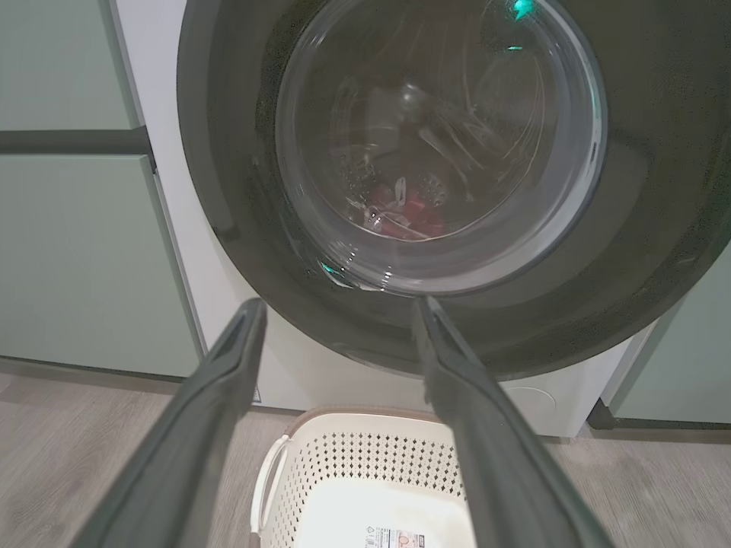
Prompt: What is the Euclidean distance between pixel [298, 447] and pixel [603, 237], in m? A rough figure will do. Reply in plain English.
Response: roughly 0.44 m

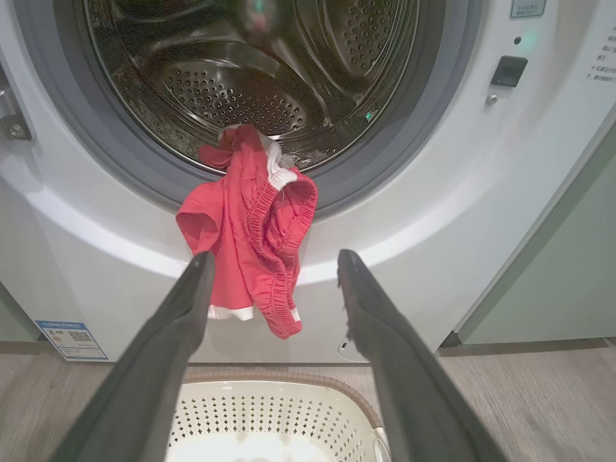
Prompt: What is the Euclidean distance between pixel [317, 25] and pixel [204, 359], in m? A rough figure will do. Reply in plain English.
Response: roughly 0.57 m

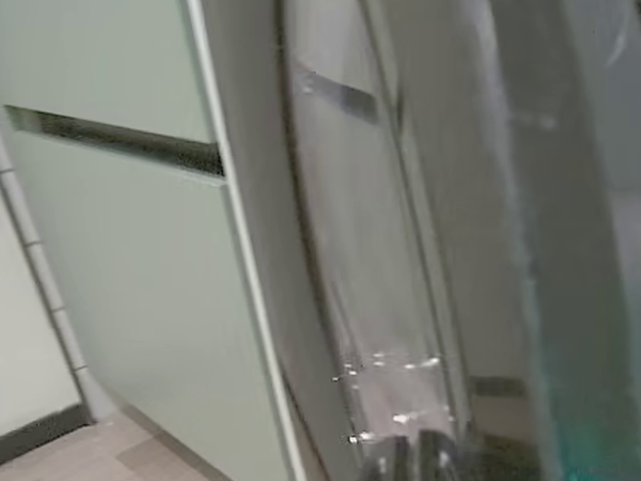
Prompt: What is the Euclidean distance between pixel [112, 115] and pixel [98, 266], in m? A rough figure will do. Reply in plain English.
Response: roughly 0.28 m

